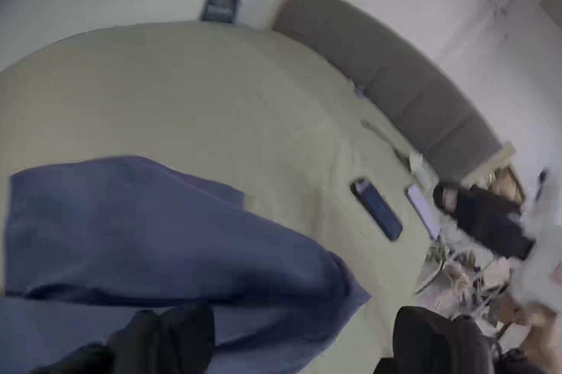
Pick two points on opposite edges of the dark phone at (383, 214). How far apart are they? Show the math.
Actual span ≈ 14.7 cm
Endpoints: (356, 180), (399, 235)
Span in pixels = √((399 − 356)² + (235 − 180)²) = 70 px
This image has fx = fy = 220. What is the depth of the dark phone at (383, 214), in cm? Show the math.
Depth = focal length × actual span / span in pixels = 220 × 14.7 / 70 = 46.2 cm
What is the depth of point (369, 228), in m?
0.392
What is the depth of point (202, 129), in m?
0.296
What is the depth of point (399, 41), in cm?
54.7
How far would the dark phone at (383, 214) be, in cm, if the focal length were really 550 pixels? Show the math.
Depth = focal length × actual span / span in pixels = 550 × 14.7 / 70 = 115.5 cm
